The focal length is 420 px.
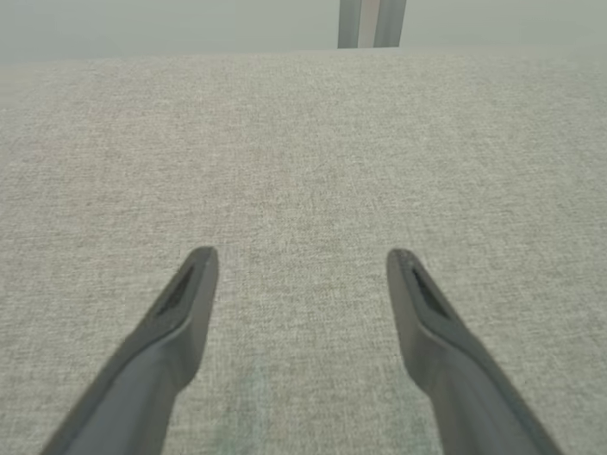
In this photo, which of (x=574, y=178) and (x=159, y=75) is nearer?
(x=574, y=178)

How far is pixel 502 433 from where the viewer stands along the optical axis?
0.061 meters

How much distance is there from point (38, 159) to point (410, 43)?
58.7cm

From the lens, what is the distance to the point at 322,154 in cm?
21.5

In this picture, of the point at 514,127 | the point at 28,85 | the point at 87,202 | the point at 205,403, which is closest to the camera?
the point at 205,403

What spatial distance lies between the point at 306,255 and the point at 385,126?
0.109 m

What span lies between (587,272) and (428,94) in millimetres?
152

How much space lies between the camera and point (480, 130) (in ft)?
0.775

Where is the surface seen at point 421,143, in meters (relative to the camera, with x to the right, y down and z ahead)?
(0.062, -0.044, 0.224)

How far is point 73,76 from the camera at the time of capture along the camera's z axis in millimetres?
298

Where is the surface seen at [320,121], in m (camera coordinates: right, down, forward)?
(0.009, -0.060, 0.240)

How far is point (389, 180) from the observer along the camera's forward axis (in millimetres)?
200

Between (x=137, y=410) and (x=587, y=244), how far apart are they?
180 millimetres

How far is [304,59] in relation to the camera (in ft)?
1.068

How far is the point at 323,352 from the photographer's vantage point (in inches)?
5.40

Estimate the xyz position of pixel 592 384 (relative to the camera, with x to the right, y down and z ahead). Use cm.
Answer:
(9.1, 4.9, 13.1)

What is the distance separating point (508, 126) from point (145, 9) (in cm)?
52.5

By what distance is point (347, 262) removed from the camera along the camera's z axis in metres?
0.163

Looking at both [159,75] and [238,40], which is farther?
[238,40]

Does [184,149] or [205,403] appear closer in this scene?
[205,403]

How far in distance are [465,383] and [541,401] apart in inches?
3.08

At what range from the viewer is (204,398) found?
126 mm

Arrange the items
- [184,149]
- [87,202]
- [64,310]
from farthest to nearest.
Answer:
[184,149] → [87,202] → [64,310]
